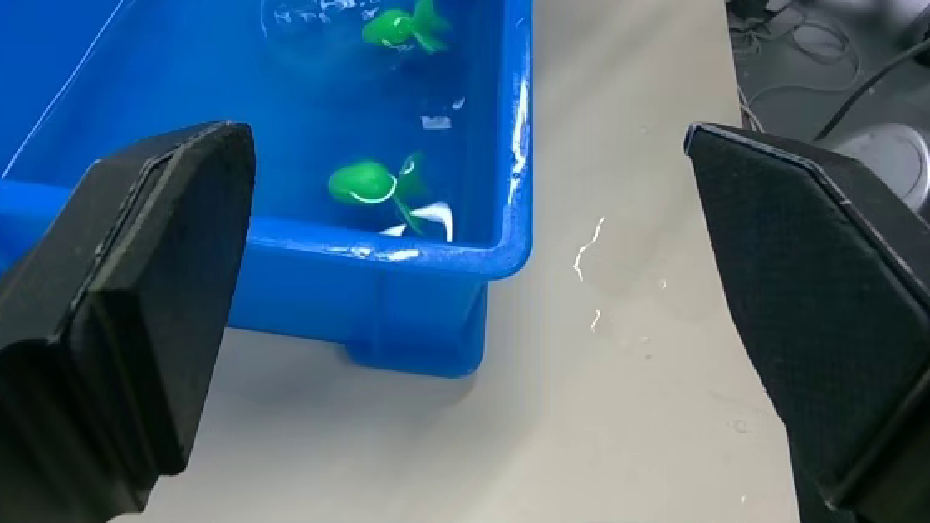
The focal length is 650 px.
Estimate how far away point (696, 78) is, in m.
0.305
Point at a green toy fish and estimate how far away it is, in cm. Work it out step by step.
Position in the image: (366, 183)
Edges: (339, 201), (423, 192)
Apparent size = √((423 − 339)² + (201 − 192)²) = 84 px
Physical size ≈ 3.1 cm
Distance from the camera = focal length × physical size ÷ apparent size = 650 × 3.1 ÷ 84 = 24.0 cm
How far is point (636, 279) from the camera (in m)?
0.234
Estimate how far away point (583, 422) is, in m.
0.204
